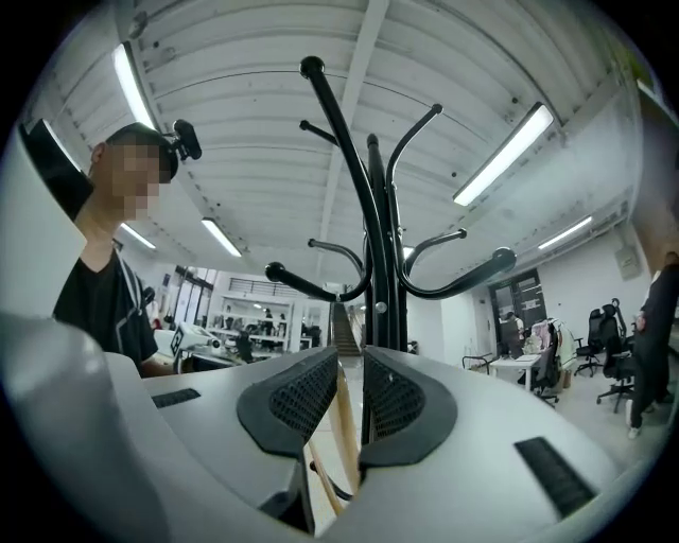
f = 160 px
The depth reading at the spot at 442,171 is 4.8 feet.
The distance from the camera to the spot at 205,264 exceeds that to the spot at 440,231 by 4.4 feet.
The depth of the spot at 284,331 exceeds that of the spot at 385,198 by 11.7 feet.
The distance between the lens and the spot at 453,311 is 12.4 feet.
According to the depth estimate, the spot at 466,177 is 4.8 feet from the camera.
